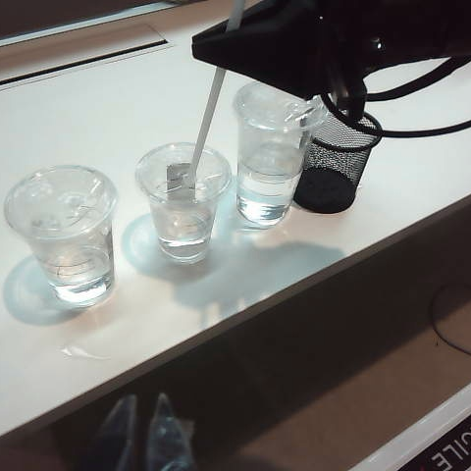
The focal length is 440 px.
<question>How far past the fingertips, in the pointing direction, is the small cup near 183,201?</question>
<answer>32.4 centimeters</answer>
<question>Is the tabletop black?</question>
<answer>No, the tabletop is white.</answer>
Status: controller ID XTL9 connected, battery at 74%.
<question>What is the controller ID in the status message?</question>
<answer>XTL9</answer>
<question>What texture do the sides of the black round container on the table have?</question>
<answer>A wire mesh</answer>
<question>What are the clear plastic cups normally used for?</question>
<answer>They are normally used for holding drinks.</answer>
